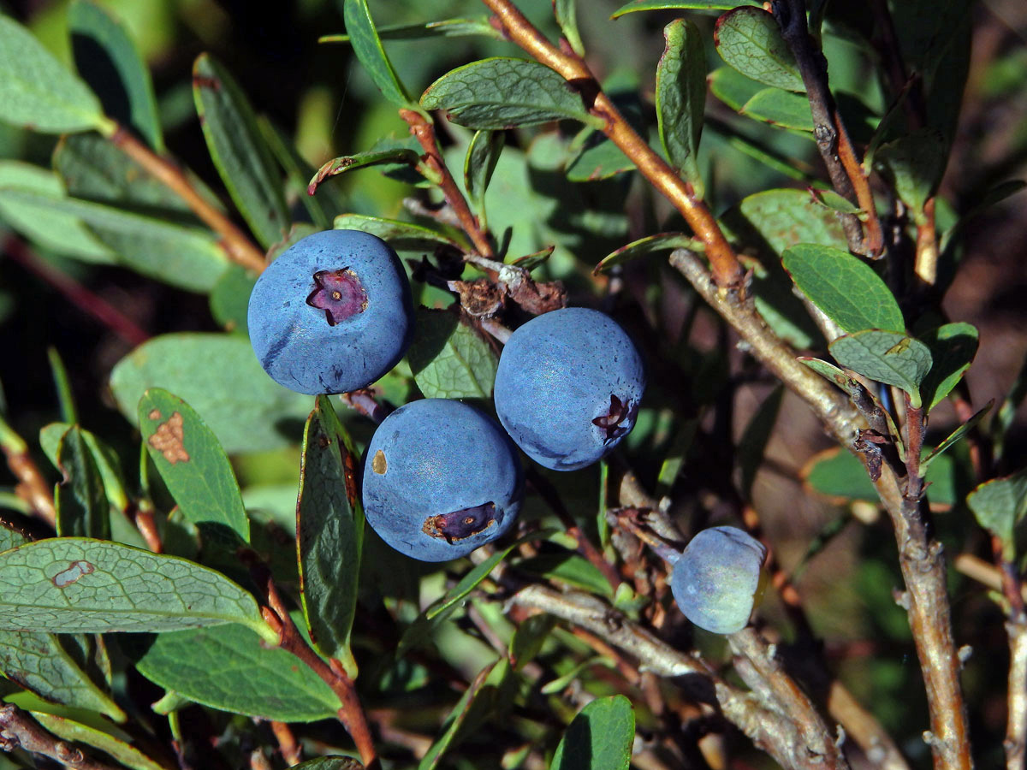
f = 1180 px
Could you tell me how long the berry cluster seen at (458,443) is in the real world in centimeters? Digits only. 3
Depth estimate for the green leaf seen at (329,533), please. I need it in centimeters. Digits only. 6
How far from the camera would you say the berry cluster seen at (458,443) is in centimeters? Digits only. 6
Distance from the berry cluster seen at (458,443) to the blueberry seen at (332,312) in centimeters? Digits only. 1
